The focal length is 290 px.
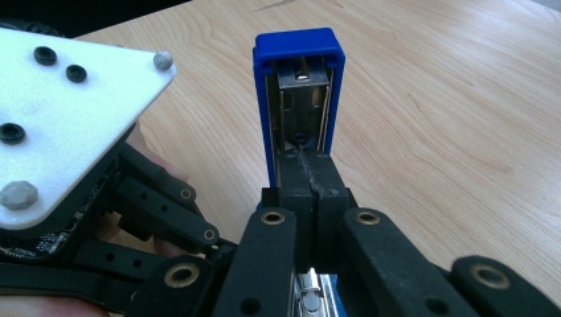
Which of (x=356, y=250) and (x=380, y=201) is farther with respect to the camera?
(x=380, y=201)

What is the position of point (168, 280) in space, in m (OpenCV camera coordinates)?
(-0.021, 0.023, 0.054)

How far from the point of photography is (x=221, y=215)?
19.6cm

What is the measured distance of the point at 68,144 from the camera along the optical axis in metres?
0.064

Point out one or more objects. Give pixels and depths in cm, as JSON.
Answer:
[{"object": "raised lid", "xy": [299, 99], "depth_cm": 9.3}]

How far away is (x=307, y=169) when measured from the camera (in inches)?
3.56

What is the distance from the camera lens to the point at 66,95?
0.068 m

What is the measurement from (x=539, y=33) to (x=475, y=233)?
266 millimetres

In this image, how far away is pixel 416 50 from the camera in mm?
296

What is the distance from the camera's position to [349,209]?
0.078 meters

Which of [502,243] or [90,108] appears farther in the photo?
[502,243]

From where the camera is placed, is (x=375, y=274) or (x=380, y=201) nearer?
(x=375, y=274)

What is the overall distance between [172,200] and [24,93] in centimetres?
7.8

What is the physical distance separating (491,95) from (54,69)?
0.308 metres

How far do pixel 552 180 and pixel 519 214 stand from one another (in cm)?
4.4

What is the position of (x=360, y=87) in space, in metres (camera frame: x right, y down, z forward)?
(0.075, -0.065, 0.266)

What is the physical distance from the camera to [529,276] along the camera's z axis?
16.8 centimetres

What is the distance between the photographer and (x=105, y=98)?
73 mm
